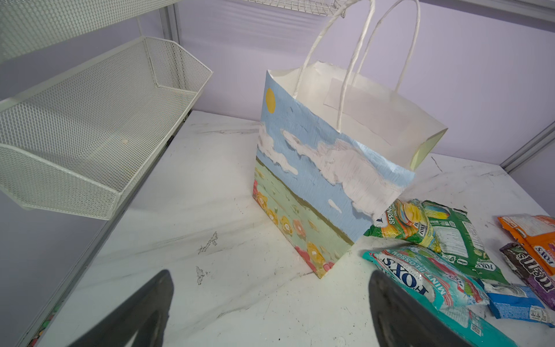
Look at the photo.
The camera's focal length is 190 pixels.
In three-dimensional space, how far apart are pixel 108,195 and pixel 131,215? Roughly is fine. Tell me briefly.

roughly 22 centimeters

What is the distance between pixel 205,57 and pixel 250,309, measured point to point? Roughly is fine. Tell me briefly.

It's about 61 centimeters.

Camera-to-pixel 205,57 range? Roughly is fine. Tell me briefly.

It's about 58 centimeters away.

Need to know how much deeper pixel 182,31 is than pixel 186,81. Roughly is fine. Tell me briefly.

10 centimeters farther.

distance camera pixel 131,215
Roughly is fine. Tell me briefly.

Close to 38 centimeters.

